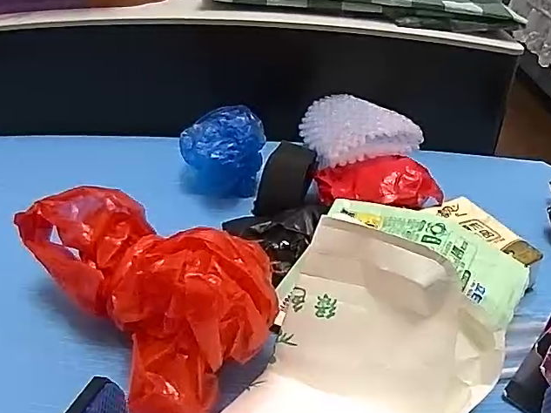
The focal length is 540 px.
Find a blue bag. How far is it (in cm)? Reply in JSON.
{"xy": [223, 146], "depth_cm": 33.1}
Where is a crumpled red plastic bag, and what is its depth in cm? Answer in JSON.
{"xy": [172, 297], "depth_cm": 20.0}
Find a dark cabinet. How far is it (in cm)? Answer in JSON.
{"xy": [198, 73], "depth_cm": 38.9}
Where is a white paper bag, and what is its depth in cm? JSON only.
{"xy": [362, 404], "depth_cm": 22.8}
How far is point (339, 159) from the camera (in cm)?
33.8
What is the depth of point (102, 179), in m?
0.360
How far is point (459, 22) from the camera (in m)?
0.394
